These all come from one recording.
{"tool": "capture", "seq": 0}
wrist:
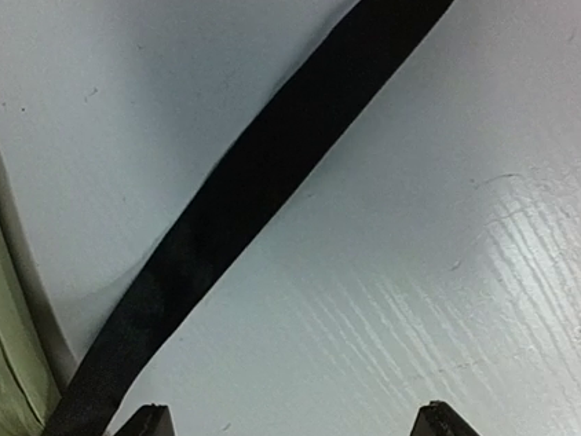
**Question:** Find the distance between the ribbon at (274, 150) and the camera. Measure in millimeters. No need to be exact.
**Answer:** roughly 146 millimetres

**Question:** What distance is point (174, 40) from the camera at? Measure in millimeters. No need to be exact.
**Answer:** roughly 142 millimetres

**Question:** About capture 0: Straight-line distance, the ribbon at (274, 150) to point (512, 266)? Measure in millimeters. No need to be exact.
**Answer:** roughly 83 millimetres

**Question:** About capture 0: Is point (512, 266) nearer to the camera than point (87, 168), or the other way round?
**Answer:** point (512, 266)

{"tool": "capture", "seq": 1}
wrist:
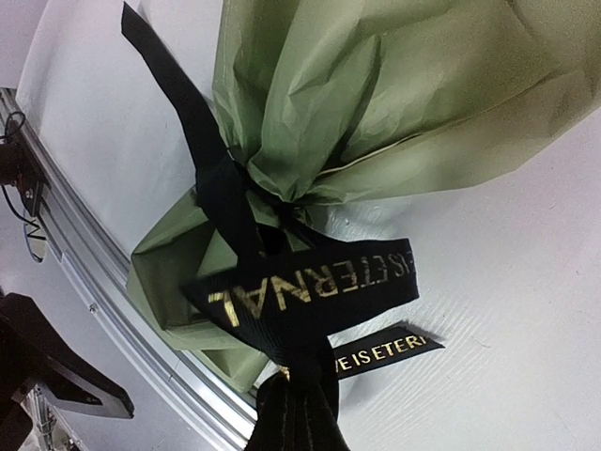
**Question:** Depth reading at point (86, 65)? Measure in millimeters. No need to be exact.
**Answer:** roughly 295 millimetres

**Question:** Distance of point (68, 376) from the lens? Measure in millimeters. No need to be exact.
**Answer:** roughly 108 millimetres

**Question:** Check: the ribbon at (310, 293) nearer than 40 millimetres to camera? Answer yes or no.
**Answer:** no

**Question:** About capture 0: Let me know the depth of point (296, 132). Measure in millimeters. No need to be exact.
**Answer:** roughly 142 millimetres

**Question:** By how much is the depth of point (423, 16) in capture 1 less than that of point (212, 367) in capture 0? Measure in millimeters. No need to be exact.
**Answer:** 86 millimetres

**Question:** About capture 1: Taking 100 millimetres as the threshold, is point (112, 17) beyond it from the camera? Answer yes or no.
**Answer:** yes

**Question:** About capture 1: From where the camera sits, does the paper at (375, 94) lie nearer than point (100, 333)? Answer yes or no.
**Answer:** yes

